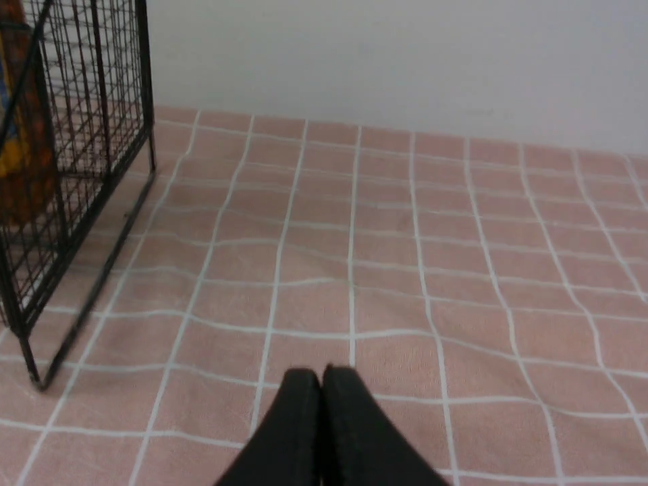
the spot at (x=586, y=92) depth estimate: 56.4 cm.
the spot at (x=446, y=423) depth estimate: 30.6 cm.
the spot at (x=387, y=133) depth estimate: 59.4 cm.
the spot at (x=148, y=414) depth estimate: 29.3 cm.
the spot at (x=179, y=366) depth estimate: 32.0 cm.
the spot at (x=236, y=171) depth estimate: 50.7 cm.
